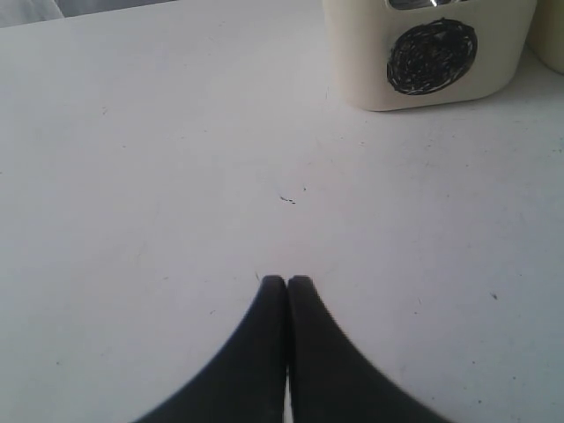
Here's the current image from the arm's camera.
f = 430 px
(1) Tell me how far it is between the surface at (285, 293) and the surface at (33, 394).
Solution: Around 21.3 centimeters.
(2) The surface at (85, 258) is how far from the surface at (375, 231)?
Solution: Around 20.3 centimeters.
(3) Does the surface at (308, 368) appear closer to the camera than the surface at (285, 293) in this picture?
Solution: Yes.
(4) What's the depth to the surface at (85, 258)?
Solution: Around 30.8 centimeters.
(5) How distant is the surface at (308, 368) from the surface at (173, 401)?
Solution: Around 2.3 centimeters.
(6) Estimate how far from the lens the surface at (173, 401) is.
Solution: Around 6.4 centimeters.
